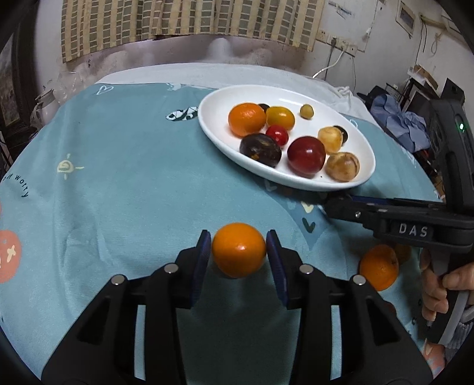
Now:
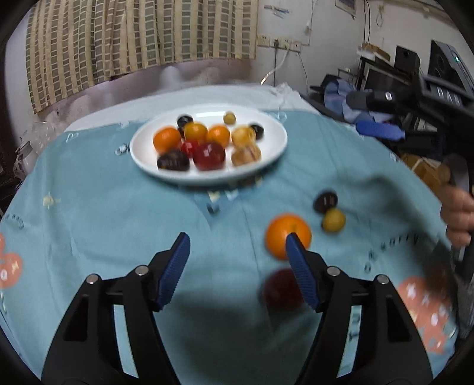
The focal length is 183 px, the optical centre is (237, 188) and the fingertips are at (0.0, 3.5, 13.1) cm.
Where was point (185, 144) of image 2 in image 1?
[273, 131]
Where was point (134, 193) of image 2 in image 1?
[204, 179]
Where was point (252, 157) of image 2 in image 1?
[355, 169]
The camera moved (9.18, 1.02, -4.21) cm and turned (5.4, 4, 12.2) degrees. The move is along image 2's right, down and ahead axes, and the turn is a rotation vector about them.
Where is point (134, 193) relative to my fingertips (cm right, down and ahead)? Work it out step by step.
Same point in image 1: (204, 179)
Lens distortion: too large to triangulate
Depth ~ 21.7 cm
Right of the camera ~ -13.7 cm
Down from the camera ~ 0.7 cm
From the fingertips = (right, down, depth) - fingertips = (-13.7, 0.7, 21.7) - (0.0, 3.5, 13.1) = (-13.7, -2.8, 8.6) cm
Is that point where the fingertips would close? no
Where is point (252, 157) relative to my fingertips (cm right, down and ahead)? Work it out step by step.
Same point in image 1: (355, 169)
Lens distortion: too large to triangulate
Depth ~ 22.1 cm
Right of the camera = (x - centre x) * depth / focal length = (252 - 237) * 22.1 / 183 = 1.8 cm
Down from the camera = (y - centre y) * depth / focal length = (157 - 188) * 22.1 / 183 = -3.7 cm
From the fingertips = (right, down, depth) - fingertips = (1.8, -3.7, 22.1) - (0.0, 3.5, 13.1) = (1.8, -7.2, 9.0) cm
Is that point where the fingertips would close? no
